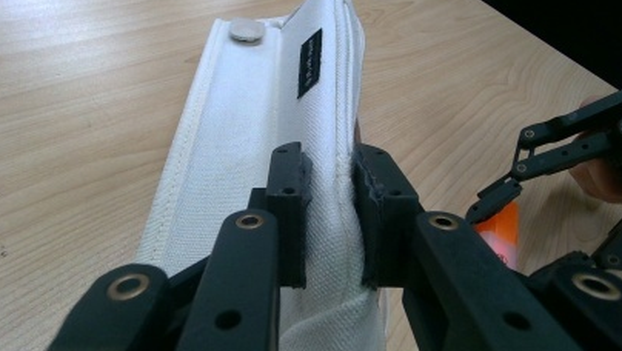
Q1. the depth at point column 73, row 253 (mm)? Roughly is fine.
A1. About 148 mm

Q2. Where along the depth axis is point column 336, row 163, counting from the camera (mm)? Roughly is fine.
A2. About 108 mm

Q3. Can you see whether point column 70, row 136 or point column 250, row 96 is farther from the camera?
A3. Point column 250, row 96

